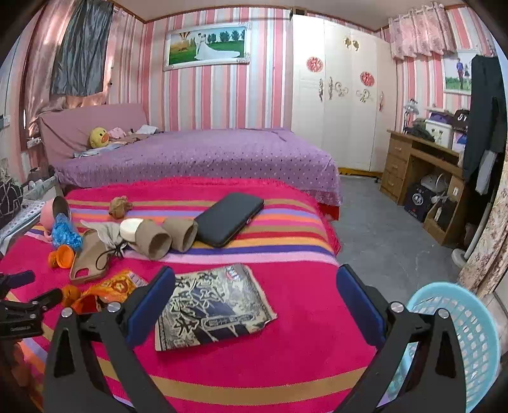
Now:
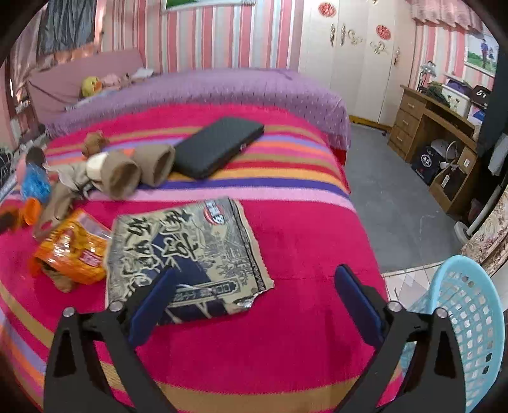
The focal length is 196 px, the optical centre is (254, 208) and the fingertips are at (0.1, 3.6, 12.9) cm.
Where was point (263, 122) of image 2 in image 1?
[263, 197]
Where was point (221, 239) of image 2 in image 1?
[240, 290]
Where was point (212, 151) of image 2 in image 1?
[225, 225]
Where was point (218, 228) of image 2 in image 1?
[237, 283]
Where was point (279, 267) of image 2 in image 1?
[280, 306]
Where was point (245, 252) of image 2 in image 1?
[256, 297]
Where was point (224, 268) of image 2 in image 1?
[244, 306]
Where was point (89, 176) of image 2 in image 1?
[123, 237]
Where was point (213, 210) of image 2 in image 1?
[232, 272]
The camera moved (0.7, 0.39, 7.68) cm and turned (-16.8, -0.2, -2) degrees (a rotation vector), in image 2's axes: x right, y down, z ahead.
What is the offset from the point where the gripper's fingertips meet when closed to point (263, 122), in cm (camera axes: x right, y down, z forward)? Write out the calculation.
Same point in image 1: (263, 197)
Lens distortion: too large to triangulate
Depth: about 31.5 cm
Right of the camera: about 1.6 cm
Down from the camera: about -14.9 cm
Offset = (right, down, depth) - fingertips = (1.6, -14.9, 31.5) - (0.1, 3.6, 12.9) = (1.5, -18.5, 18.6) cm
Is that point where the fingertips would close? no
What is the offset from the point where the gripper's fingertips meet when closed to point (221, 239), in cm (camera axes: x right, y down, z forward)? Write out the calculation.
Same point in image 1: (240, 290)
Lens distortion: small
With the camera's turn undone = (240, 290) rotated by (16.8, 0.2, 2) degrees = (240, 228)
Parallax in x = 240 - 221 = 19 px
Pixels from centre = 240 - 254 = -14 px
Depth = (focal length * move right - pixels from centre * move ahead) / parallax = (196 * 0.7 - (-14) * 7.68) / 19 = (137.2 - (-107.52)) / 19 = 244.72 / 19 = 12.9 cm
Right of the camera = (x - centre x) * depth / focal length = (221 - 254) * 12.9 / 196 = -2.2 cm
Down from the camera = (y - centre y) * depth / focal length = (239 - 208) * 12.9 / 196 = 2.0 cm
Offset = (right, down, depth) - fingertips = (-2.2, 2.0, 12.9) - (0.1, 3.6, 12.9) = (-2.3, -1.6, 0.0) cm
Is that point where the fingertips would close? maybe
